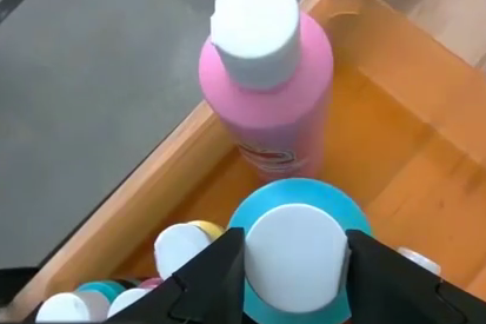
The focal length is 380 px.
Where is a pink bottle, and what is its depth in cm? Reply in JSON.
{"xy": [266, 55], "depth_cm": 10.9}
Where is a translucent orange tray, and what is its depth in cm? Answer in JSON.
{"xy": [481, 190], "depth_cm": 24.6}
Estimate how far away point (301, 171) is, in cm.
20.3
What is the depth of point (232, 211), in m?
0.263
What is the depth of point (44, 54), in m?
1.326
